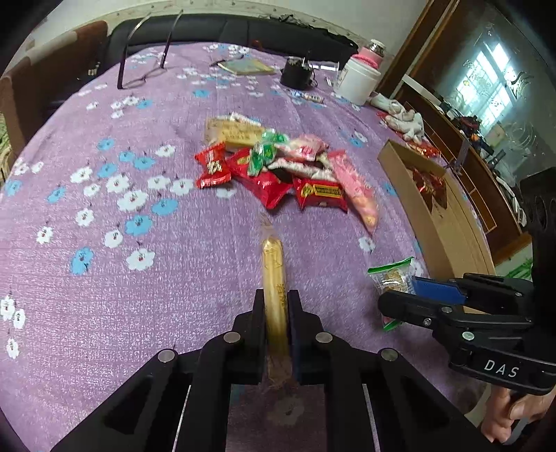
the cloth at (104, 313) z-depth (meters):
0.10
pixel (249, 225) depth (meters):
0.17
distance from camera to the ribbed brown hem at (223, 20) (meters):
not in view
